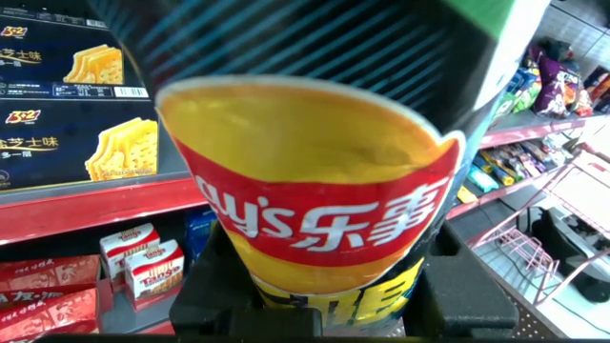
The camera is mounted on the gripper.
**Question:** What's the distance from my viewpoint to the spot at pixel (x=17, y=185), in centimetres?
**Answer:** around 30.7 cm

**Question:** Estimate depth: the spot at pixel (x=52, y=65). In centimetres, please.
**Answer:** around 40.6 cm

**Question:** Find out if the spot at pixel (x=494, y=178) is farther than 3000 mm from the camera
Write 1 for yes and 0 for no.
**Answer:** 0

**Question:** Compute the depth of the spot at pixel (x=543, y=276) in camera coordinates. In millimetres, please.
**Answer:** around 1513 mm

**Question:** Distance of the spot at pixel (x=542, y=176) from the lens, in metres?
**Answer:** around 1.537 m

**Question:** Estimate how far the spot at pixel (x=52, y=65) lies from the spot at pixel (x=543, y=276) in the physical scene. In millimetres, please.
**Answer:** around 1970 mm

